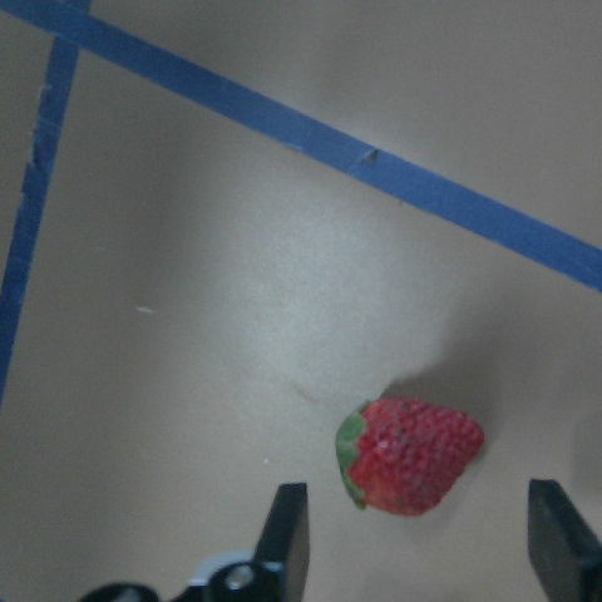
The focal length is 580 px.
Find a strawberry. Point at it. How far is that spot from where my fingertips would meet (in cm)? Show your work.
Where the fingertips would meet: at (417, 512), depth ≈ 16.0 cm
Strawberry: at (405, 448), depth ≈ 14.7 cm
Forward = object depth - fingertip depth = 14.7 - 16.0 = -1.3 cm
Right of the fingertips ≈ -0.4 cm
Down from the fingertips ≈ -2.1 cm
Distance = √(forward² + right² + down²) = √((-1.3)² + (-0.4)² + (-2.1)²) = 2.5 cm
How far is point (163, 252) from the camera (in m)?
0.181
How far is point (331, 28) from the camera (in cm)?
15.1
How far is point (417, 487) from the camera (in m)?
0.148
